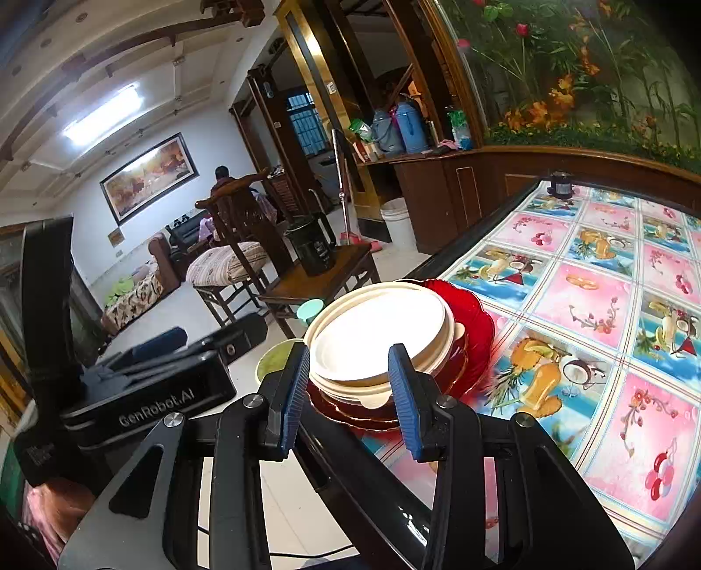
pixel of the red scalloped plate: (475, 316)
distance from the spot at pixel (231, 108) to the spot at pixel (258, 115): 68 cm
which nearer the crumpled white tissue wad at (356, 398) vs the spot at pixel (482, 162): no crumpled white tissue wad in this image
